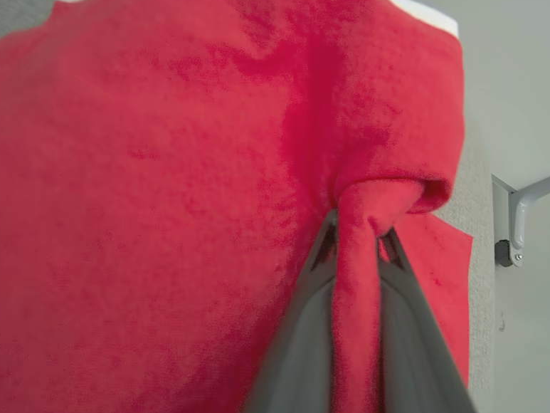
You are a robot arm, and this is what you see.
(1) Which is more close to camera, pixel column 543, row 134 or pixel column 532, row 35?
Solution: pixel column 532, row 35
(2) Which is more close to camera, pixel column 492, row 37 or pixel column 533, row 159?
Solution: pixel column 492, row 37
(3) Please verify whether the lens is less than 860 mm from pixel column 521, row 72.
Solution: yes
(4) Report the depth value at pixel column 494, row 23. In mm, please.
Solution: 497 mm
